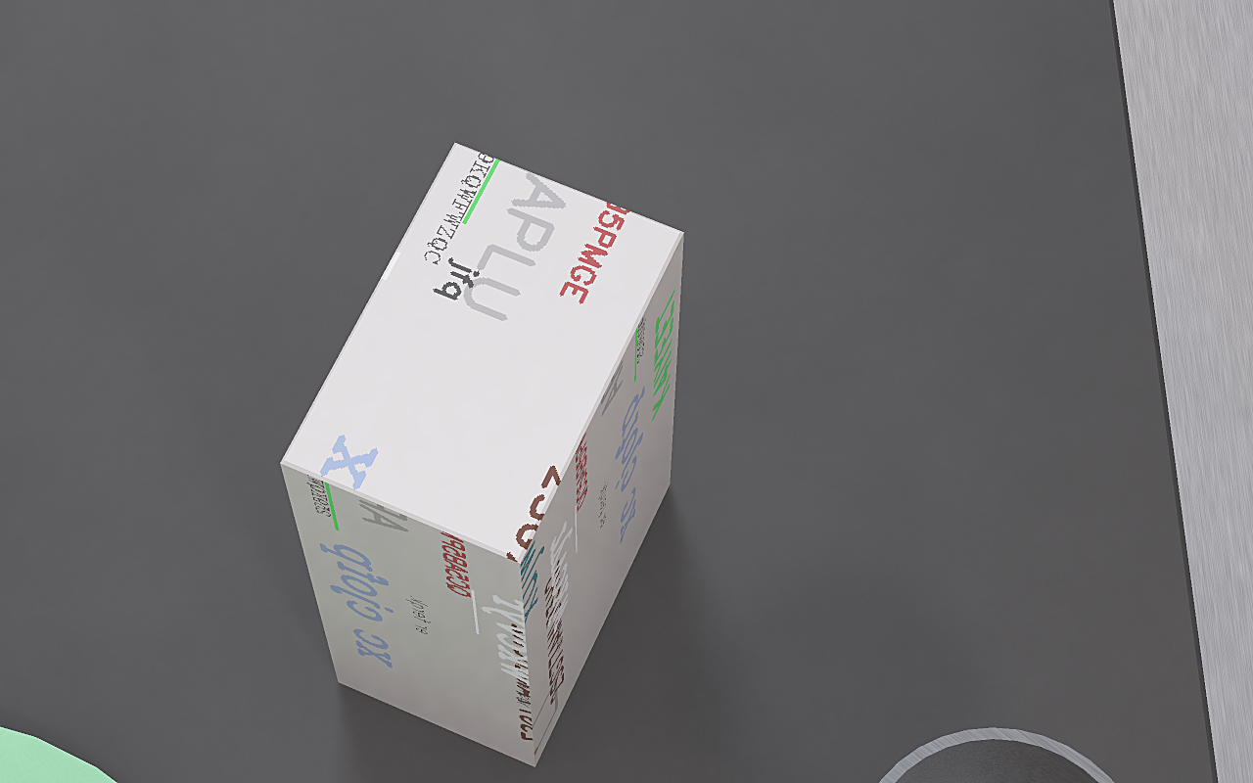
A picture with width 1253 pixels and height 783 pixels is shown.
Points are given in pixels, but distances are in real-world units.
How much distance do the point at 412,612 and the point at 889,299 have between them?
0.214m

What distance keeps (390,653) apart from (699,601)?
0.343ft

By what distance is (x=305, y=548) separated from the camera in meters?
0.695

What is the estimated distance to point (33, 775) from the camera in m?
0.762

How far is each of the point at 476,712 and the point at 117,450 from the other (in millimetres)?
147

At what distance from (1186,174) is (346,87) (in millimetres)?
846

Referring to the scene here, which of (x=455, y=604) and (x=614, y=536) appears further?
(x=614, y=536)

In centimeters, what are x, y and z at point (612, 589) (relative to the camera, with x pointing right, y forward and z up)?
(-0.4, 78.8, -5.7)

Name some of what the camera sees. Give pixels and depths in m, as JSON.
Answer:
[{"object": "box", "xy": [490, 450], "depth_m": 0.648}]

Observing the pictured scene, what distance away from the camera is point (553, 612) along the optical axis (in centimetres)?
70.7

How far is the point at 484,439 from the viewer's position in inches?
25.55

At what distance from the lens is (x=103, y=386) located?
83.0 cm

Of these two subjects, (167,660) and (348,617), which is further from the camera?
(167,660)

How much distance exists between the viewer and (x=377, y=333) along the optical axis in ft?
2.169

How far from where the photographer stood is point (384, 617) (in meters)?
0.717

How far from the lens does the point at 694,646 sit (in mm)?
795

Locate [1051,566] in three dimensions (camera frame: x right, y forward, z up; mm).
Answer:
(126, 807, -52)

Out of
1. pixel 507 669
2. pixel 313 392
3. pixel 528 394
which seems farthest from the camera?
pixel 313 392
